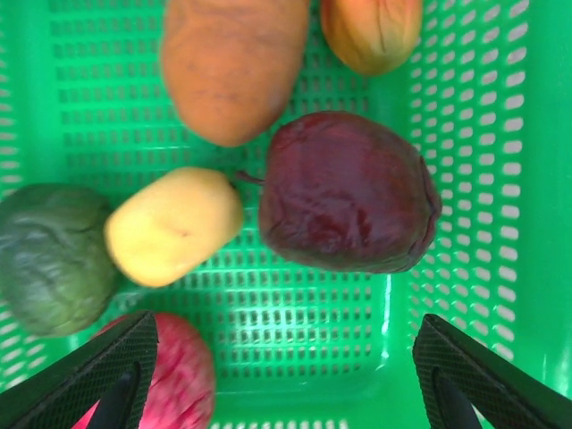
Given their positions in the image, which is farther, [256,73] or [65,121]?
[65,121]

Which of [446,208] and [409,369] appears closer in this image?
[446,208]

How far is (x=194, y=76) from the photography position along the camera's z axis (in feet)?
0.43

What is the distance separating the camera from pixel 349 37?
151 millimetres

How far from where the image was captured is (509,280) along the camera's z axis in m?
0.12

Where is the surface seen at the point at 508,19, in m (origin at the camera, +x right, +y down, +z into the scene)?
(0.074, -0.064, 0.115)

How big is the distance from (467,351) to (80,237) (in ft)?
0.51

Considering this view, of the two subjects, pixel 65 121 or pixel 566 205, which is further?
pixel 65 121

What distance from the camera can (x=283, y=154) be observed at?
5.26 inches

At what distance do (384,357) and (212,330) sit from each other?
10.2 cm

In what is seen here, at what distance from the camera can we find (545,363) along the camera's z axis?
0.366ft

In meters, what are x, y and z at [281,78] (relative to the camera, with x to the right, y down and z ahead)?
(-0.001, -0.052, 0.135)

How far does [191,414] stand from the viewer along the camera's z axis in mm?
154

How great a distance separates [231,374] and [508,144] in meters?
0.18

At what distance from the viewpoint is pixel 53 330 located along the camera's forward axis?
0.528ft

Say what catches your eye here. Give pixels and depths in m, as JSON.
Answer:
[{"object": "basket", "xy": [500, 179], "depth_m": 0.123}]

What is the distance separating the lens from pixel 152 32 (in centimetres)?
18.6

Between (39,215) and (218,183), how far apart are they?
0.252 feet
